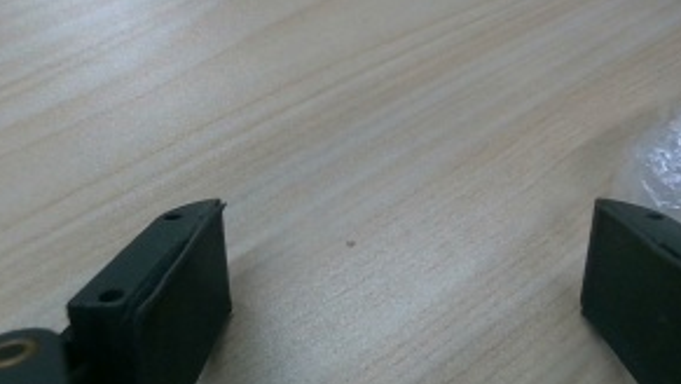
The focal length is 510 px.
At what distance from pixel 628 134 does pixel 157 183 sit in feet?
0.39

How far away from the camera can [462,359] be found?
0.328 feet

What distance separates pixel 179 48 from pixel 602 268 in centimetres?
12.0

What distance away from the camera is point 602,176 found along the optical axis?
12.0cm

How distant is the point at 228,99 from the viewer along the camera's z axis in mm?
134

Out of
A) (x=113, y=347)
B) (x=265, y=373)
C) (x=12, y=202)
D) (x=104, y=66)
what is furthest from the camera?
(x=104, y=66)

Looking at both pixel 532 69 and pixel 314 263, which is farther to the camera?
pixel 532 69

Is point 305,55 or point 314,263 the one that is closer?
point 314,263

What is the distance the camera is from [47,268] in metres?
0.11

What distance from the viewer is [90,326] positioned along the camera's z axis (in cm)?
6.1

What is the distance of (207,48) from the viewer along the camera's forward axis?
14.4 cm

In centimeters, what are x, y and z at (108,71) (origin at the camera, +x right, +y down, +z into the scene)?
(-6.2, -3.3, 14.0)

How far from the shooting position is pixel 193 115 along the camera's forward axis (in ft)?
0.43

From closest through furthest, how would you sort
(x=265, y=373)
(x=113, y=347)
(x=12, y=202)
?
1. (x=113, y=347)
2. (x=265, y=373)
3. (x=12, y=202)

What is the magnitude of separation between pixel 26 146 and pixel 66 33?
39 millimetres

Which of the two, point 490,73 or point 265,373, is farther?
point 490,73

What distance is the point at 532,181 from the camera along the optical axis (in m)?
0.12

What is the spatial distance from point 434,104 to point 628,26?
6.7 centimetres

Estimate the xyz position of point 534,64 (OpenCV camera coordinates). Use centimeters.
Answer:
(5.4, -3.5, 13.8)

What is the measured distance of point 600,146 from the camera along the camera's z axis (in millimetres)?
124

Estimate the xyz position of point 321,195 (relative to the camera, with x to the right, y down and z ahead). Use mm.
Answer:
(-4, 1, 119)

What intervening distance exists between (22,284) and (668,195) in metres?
0.15
